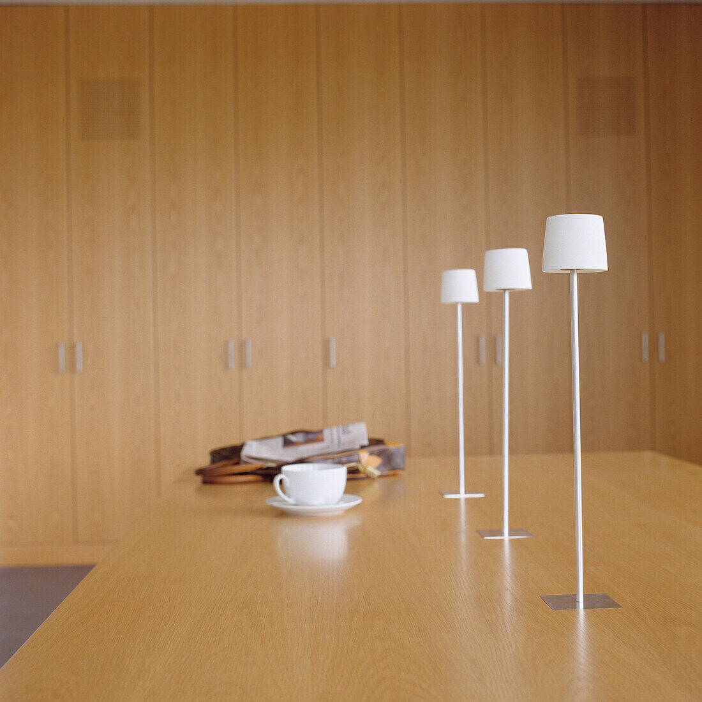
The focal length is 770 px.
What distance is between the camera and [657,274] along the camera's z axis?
3.90 metres

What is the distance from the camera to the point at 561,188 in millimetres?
3887

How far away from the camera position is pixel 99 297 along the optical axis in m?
3.80

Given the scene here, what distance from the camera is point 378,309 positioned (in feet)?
12.6

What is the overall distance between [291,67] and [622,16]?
1.70m

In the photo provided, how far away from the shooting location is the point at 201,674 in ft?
2.30

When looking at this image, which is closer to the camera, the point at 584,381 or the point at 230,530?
the point at 230,530

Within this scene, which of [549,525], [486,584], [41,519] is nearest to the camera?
[486,584]

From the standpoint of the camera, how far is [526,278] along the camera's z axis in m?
1.32

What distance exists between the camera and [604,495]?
4.91 feet

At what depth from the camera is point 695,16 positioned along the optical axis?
391 centimetres

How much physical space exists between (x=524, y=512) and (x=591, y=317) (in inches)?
107

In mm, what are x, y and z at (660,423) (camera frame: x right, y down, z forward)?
(1582, 371, 3924)

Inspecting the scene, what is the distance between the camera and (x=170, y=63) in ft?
12.5

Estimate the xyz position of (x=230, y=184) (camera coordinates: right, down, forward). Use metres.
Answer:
(-0.60, -0.83, 3.82)

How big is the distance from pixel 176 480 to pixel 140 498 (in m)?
2.11

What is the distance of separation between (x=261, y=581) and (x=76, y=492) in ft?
10.2

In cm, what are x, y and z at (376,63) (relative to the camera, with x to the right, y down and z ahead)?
(13, -144, 384)

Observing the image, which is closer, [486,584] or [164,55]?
[486,584]

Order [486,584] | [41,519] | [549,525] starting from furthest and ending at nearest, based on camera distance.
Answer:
[41,519] > [549,525] > [486,584]

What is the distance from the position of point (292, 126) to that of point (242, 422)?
1497mm

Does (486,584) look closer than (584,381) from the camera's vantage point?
Yes

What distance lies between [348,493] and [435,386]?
90.3 inches
